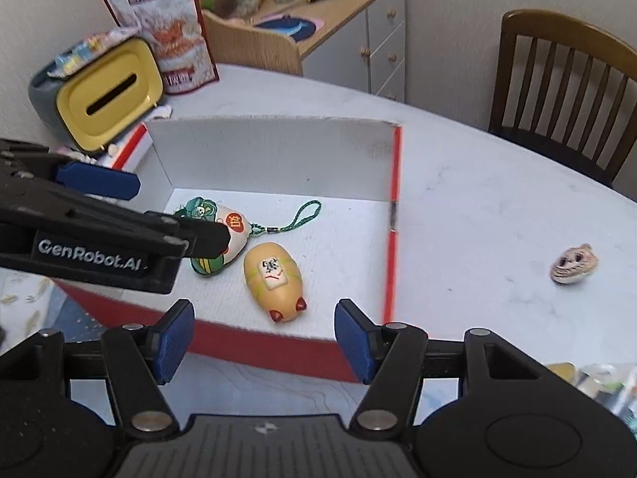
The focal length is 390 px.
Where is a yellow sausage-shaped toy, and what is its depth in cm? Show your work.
Pixel: (273, 275)
Edge pixels: (257, 245), (294, 318)
Size in the image = √((294 - 257)² + (318 - 245)²) = 82 px
True size ≈ 7.5 cm
Depth = focal length × true size / size in the image = 390 × 7.5 / 82 = 35.7 cm
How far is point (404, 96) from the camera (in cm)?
120.4
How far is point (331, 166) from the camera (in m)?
0.40
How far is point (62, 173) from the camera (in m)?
0.20
